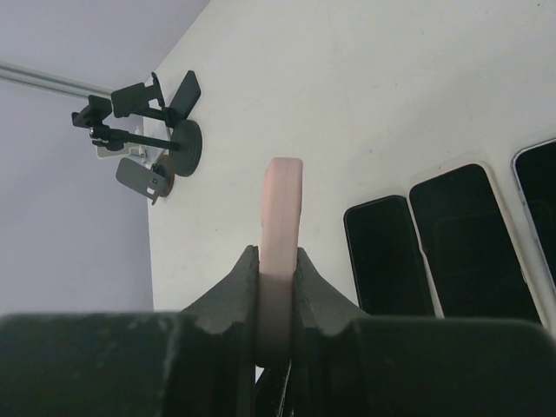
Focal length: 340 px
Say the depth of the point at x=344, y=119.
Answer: The depth is 39.4 cm.
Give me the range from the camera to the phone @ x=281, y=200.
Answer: Depth: 12.3 cm.
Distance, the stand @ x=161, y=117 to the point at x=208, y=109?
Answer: Around 13.3 cm.
